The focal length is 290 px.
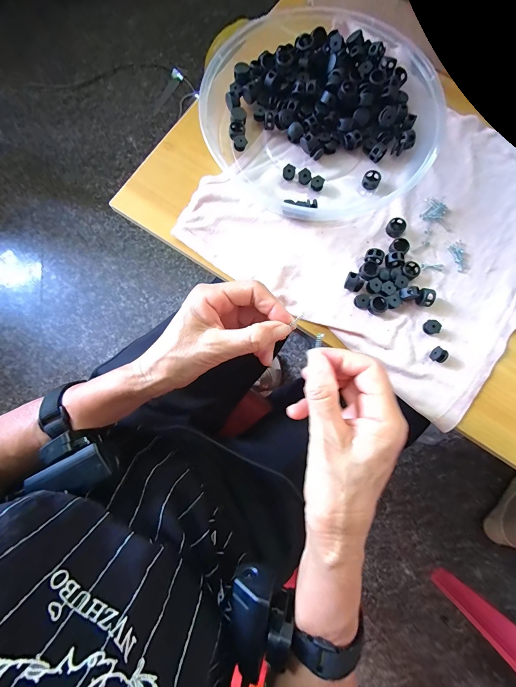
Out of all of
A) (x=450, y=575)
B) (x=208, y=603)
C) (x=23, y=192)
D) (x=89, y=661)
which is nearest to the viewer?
(x=89, y=661)

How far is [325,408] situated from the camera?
0.191 m

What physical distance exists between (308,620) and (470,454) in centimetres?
77.6

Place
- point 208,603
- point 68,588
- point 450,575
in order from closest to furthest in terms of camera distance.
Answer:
point 68,588 → point 208,603 → point 450,575

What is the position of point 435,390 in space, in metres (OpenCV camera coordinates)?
(0.163, 0.042, 0.274)

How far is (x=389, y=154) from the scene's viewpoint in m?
0.309

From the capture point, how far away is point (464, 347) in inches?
11.05

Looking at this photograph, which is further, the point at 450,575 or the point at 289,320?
the point at 450,575

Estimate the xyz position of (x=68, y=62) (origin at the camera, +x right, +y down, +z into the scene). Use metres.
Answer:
(-0.655, -0.976, 0.966)

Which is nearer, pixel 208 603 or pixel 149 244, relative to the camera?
pixel 208 603

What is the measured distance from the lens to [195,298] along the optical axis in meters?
0.225

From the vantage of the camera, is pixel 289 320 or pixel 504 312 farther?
pixel 504 312

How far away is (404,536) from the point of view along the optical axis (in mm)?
760

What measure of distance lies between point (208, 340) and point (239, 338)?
0.024m

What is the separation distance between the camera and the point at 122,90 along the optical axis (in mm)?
923

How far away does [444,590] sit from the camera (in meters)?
0.710

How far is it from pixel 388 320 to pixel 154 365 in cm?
21.9

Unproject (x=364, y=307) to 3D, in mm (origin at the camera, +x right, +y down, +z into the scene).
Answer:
(101, -35, 280)

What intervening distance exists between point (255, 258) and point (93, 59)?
4.315 ft

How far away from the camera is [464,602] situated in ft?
2.209

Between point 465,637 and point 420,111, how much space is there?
1.091 metres

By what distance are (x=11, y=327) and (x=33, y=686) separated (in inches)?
35.26

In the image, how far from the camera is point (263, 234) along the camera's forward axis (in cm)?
29.5
